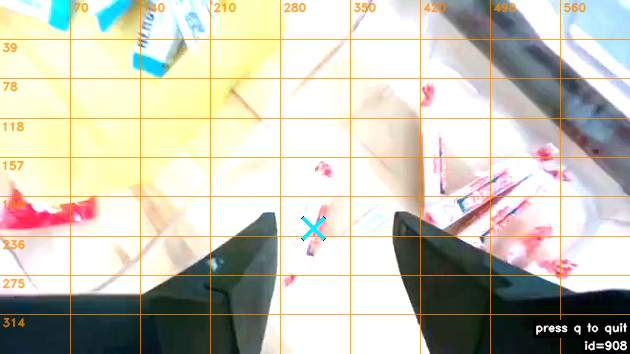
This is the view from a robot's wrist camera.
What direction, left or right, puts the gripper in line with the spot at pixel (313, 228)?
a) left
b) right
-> a)
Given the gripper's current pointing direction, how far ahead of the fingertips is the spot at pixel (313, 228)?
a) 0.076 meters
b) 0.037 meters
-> a)
